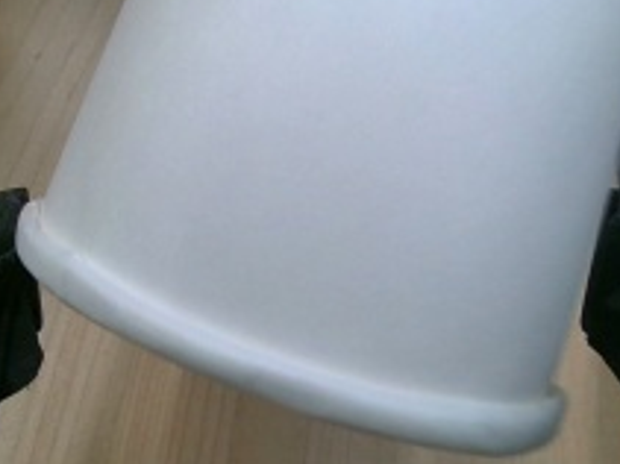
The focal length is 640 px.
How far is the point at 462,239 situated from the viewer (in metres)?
0.069

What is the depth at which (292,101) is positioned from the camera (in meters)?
0.066

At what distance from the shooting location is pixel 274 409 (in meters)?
0.179

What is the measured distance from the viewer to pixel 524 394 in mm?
73

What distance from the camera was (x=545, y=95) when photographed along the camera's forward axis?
71 mm

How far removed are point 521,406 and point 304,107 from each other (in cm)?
4.0

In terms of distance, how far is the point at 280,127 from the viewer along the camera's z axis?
0.218ft

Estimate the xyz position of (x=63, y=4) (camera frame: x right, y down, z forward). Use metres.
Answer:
(-0.085, -0.078, 0.209)

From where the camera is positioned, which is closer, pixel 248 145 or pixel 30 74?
pixel 248 145

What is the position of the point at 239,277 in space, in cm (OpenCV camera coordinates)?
(-0.7, 0.5, 6.6)

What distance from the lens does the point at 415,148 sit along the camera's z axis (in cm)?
6.7

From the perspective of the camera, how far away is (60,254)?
71 millimetres

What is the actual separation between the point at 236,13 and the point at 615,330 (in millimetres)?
70

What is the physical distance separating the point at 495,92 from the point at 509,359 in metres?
0.029

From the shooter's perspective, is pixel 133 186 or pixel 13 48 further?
pixel 13 48

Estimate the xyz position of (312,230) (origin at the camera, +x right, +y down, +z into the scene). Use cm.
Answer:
(0.0, 0.0, 6.6)

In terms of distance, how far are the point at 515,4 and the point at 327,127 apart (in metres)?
0.024

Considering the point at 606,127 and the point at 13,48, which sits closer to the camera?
the point at 606,127

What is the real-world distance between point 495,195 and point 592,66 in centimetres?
1.9

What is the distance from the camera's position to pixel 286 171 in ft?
0.218
